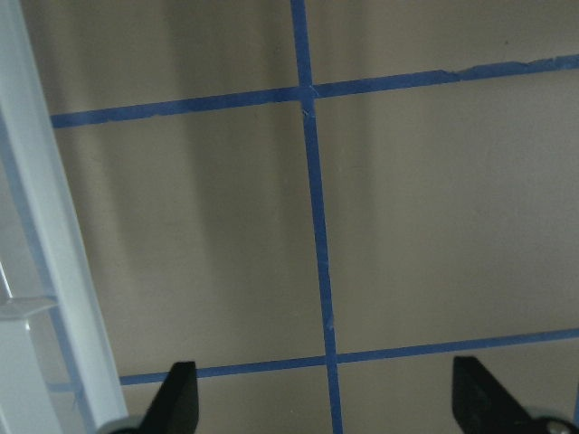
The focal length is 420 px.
distance camera the point at 557,325
[1] 0.264 m
[2] 0.180 m
[3] 0.386 m
[4] 0.123 m
3
Depth estimate for the point at 152,37, please.
[1] 0.153 m
[2] 0.303 m
2
Between the point at 152,37 and the point at 107,293, how far is it?
[1] 0.216 m
[2] 0.378 m
[3] 1.163 m
[4] 0.663 m
1
Tell me how far into the scene the point at 261,394 sits, measured from the camera.
[1] 0.406 m
[2] 2.681 m
[3] 1.429 m
[4] 0.762 m
1
The point at 476,197: more than 0.2 m from the lens or not?
[1] No
[2] Yes
2
Using depth, how far is the point at 476,197 from the point at 557,325?
[1] 0.155 m
[2] 0.076 m
1
Distance of the point at 261,394 relative to the point at 56,61?
[1] 0.630 m
[2] 0.334 m
[3] 0.177 m
2
